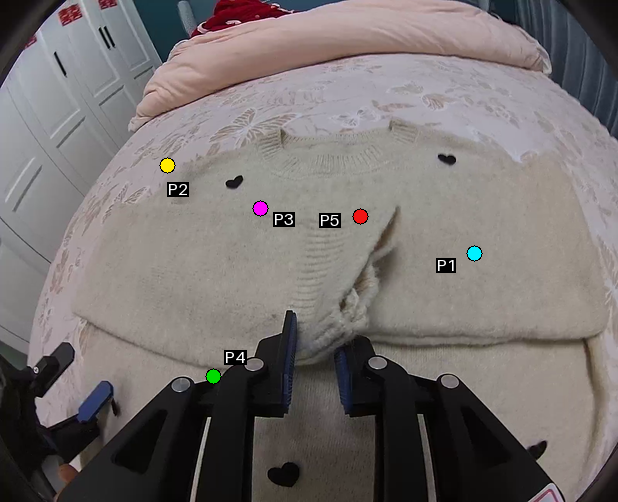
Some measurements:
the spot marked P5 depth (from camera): 0.17m
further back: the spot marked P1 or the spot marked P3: the spot marked P3
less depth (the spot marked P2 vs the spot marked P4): the spot marked P4
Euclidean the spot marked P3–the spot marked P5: 0.09m
